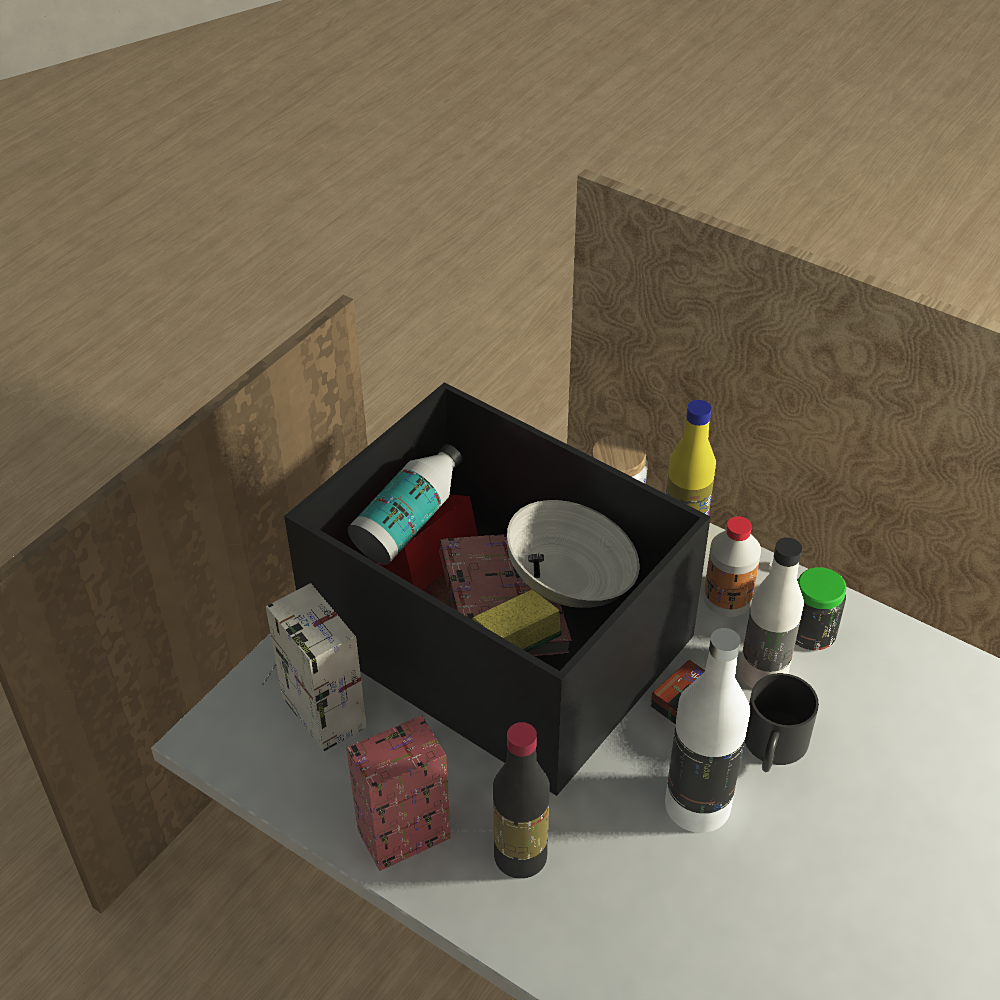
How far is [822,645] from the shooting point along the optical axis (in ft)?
5.97

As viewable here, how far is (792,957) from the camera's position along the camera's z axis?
1542 mm

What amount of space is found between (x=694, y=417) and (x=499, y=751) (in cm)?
47.8

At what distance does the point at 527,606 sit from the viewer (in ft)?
5.47

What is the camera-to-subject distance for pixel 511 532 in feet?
5.71

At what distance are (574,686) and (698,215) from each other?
0.76 meters

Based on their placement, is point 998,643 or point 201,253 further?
point 201,253

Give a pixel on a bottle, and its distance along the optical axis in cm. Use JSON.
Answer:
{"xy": [693, 460], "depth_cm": 184.7}

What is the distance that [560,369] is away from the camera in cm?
323.4

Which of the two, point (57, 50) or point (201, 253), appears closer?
point (201, 253)

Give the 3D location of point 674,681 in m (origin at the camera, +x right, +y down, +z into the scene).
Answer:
(0.213, 0.221, 1.765)

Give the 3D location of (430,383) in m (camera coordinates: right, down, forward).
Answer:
(-0.154, -0.258, 3.203)

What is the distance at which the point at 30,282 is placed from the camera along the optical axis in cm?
346.9

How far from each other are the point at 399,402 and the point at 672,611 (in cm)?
152.7

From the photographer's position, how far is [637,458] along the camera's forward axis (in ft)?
6.11

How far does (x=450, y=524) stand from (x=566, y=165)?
2168 millimetres

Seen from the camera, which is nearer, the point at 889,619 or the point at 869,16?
the point at 889,619

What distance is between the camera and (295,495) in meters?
2.27
